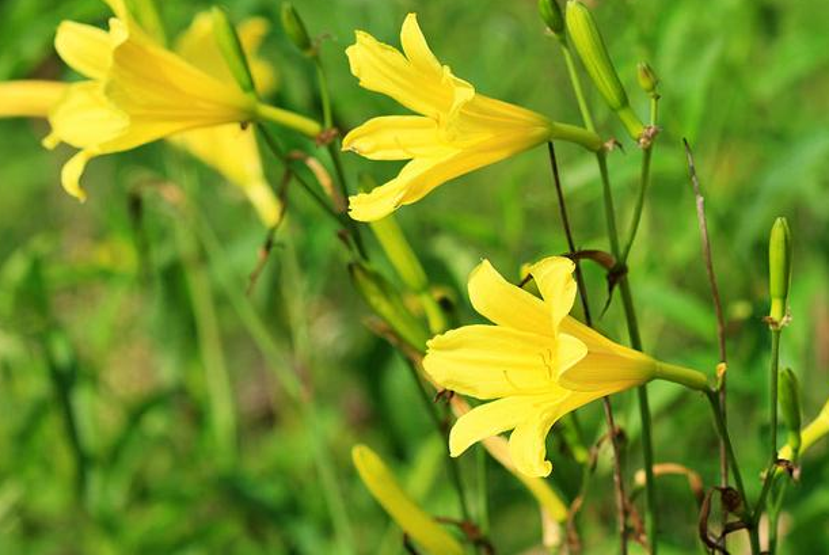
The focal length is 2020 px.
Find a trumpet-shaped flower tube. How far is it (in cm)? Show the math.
Position in the image: (532, 362)
Endpoints: (423, 368), (703, 376)
Apparent span = sqrt((703 - 423)**2 + (376 - 368)**2) = 280 px
Actual span ~ 9.4 cm
Depth = focal length * actual span / apparent span = 2020 * 9.4 / 280 = 67.8 cm
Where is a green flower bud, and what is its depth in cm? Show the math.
Position in the image: (779, 269)
Endpoints: (778, 322), (780, 217)
Apparent span = sqrt((780 - 778)**2 + (322 - 217)**2) = 105 px
Actual span ~ 3.6 cm
Depth = focal length * actual span / apparent span = 2020 * 3.6 / 105 = 69.3 cm
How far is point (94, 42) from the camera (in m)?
0.799
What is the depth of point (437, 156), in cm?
69.2
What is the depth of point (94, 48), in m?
0.800
